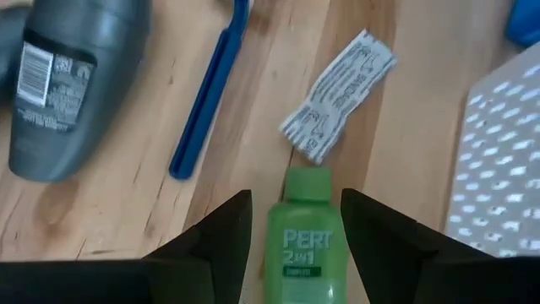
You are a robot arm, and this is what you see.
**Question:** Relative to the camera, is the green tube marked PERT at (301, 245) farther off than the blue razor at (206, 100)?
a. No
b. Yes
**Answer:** a

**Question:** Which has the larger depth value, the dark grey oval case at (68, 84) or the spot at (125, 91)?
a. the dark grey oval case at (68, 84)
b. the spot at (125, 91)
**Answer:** b

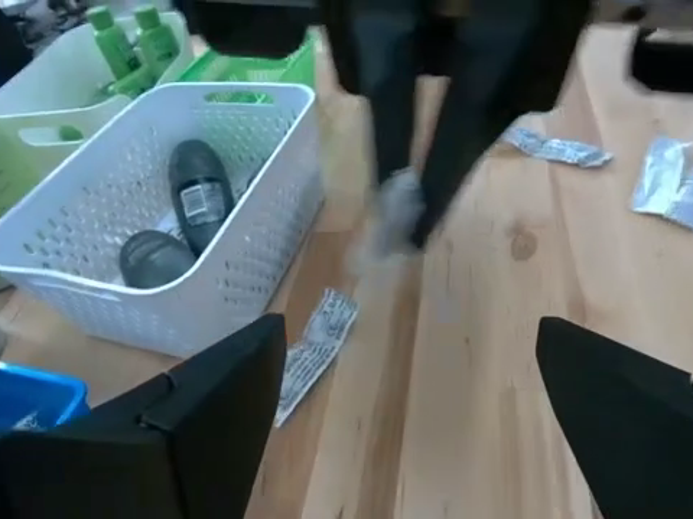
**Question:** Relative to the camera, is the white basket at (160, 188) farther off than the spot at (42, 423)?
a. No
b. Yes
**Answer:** b

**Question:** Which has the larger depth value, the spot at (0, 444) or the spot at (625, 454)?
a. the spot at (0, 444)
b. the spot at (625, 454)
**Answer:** b

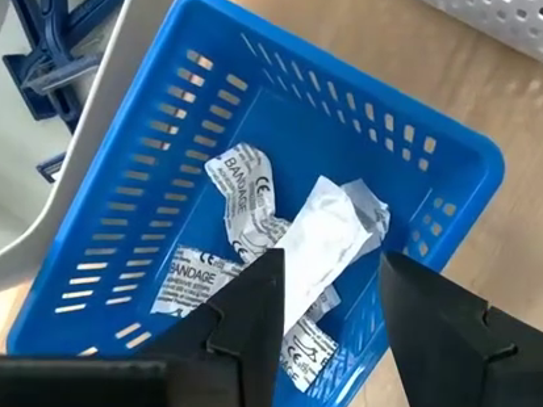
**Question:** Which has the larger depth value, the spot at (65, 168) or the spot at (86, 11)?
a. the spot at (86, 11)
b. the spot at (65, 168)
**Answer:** a

